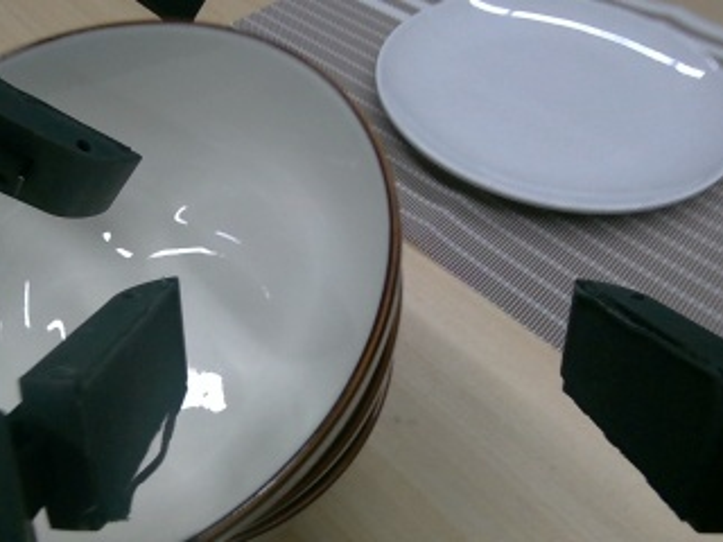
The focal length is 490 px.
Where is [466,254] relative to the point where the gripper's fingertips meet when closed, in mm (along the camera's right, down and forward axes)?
(48, -14, 124)

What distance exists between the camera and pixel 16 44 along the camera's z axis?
32.2 centimetres

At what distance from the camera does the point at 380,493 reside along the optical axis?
0.175m

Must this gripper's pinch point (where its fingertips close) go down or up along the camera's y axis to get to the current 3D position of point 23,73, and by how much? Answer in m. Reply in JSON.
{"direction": "up", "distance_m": 0.076}

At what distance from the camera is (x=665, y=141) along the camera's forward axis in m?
0.276

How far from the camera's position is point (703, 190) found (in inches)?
10.48

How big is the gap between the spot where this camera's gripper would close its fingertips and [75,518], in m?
0.069

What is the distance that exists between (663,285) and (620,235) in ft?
0.100

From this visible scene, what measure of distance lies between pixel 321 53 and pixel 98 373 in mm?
310

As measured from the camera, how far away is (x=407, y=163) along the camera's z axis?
0.888ft

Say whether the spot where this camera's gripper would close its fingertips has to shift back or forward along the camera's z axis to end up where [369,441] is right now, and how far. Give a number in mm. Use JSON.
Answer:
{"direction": "forward", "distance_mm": 72}

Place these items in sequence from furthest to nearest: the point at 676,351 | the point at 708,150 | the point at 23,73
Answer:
the point at 708,150
the point at 23,73
the point at 676,351

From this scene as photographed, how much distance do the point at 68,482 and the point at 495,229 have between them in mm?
217

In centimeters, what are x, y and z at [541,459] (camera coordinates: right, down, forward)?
(6.6, 7.0, 18.5)

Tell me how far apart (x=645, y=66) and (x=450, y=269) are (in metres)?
0.200

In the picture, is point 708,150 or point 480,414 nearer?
point 480,414

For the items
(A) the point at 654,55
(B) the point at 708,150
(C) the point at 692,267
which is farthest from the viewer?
(A) the point at 654,55

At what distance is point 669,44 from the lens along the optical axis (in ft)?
1.029

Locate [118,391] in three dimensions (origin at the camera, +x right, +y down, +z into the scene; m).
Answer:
(-0.035, 0.017, 0.068)

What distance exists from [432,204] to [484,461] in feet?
0.414

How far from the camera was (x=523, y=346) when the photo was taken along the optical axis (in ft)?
0.690

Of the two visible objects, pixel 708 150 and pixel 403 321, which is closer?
pixel 403 321

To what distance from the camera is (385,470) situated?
0.180 metres

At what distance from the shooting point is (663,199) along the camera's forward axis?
0.779 feet

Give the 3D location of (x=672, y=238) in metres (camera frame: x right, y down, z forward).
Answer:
(0.150, -0.016, 0.247)

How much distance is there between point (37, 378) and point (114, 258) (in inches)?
5.33

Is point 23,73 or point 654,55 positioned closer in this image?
point 23,73
